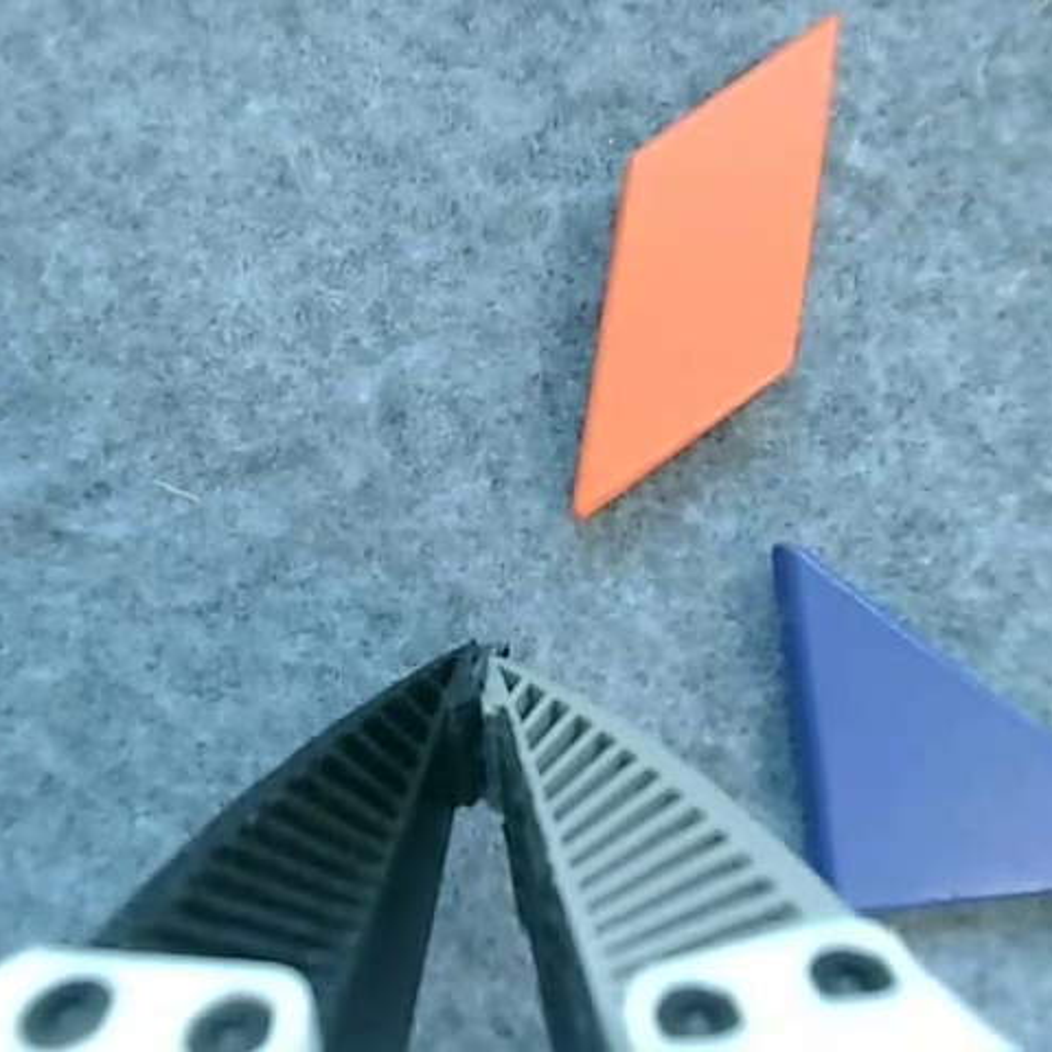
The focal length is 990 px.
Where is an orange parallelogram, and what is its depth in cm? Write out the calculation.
Pixel: (711, 266)
Edges: (612, 253), (805, 283)
Apparent span = sqrt((805 - 612)**2 + (283 - 253)**2) = 195 px
Physical span ~ 2.5 cm
Distance = focal length * physical span / apparent span = 990 * 2.5 / 195 = 12.7 cm
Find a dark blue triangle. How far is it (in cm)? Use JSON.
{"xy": [934, 768], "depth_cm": 12.1}
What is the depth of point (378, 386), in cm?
13.4
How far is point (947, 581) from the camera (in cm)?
13.1
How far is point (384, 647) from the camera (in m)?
0.132
